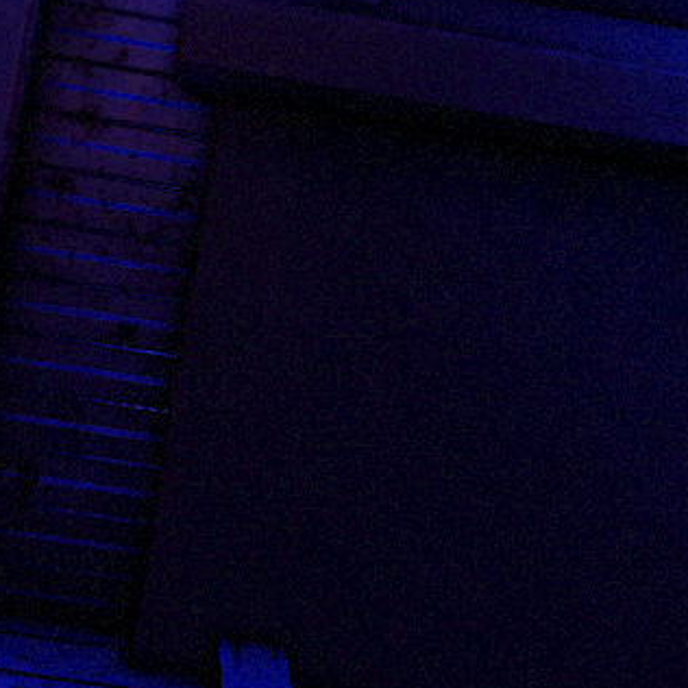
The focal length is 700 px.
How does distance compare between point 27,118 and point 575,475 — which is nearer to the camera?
point 27,118

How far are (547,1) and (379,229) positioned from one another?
2.07m

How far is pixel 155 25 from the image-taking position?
4102mm

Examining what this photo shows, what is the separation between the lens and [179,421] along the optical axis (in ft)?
13.7

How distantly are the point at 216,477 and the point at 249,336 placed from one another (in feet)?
2.80

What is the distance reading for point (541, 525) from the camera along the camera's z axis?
469 centimetres

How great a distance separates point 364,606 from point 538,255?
91.9 inches

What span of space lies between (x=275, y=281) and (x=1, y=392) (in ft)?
6.22

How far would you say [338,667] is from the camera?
15.0 feet

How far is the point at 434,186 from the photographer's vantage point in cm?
425

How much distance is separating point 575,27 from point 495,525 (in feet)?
10.4

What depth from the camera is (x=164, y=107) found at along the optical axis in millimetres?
4194

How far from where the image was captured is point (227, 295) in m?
4.11

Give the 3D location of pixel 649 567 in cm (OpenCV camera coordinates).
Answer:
(177, 126, 486)

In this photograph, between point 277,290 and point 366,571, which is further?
point 366,571

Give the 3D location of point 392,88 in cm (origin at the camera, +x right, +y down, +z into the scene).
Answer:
(27, -145, 383)

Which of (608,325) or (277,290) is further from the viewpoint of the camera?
(608,325)

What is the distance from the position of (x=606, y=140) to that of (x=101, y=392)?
340 cm

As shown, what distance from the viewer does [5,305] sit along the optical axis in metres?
4.19

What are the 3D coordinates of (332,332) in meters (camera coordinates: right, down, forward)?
(-0.10, -0.10, 4.26)

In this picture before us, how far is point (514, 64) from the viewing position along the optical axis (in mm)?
3949
